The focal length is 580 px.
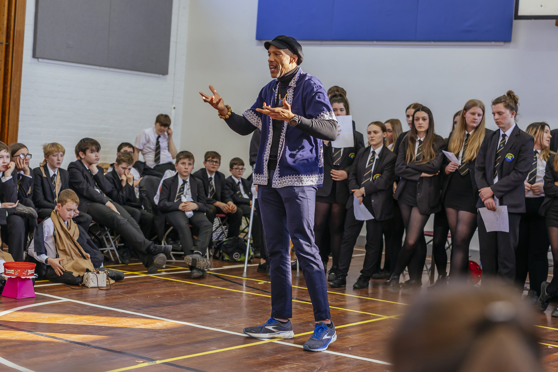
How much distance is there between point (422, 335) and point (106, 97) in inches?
350

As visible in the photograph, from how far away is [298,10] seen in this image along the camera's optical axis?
8.69 meters

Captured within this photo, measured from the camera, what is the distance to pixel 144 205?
6586 millimetres

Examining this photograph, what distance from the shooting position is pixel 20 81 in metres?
7.91

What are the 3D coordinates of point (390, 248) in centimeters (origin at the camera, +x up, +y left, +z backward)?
(-62, -109, -568)

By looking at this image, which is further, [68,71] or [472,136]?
[68,71]

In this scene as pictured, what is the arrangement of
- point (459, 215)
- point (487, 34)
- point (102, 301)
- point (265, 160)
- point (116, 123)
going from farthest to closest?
point (116, 123) > point (487, 34) > point (459, 215) > point (102, 301) > point (265, 160)

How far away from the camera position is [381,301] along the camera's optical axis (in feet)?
15.4

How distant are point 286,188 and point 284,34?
629 centimetres

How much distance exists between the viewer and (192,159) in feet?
20.9

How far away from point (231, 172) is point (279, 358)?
4968 mm

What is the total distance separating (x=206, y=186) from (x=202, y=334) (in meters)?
3.74

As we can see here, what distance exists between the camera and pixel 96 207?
225 inches

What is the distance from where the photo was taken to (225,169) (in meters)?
9.46

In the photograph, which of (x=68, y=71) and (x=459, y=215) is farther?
(x=68, y=71)

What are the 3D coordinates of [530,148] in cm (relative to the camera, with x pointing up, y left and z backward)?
(29, -196, -452)

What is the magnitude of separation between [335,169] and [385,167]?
0.48 meters

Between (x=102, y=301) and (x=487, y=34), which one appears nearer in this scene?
(x=102, y=301)

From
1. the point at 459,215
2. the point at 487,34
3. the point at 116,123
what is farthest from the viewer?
the point at 116,123

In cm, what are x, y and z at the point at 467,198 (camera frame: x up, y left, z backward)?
(-11, -160, -489)

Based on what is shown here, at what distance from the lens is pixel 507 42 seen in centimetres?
732

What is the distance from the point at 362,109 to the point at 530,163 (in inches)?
158

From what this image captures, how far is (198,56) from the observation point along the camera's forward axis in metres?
9.68
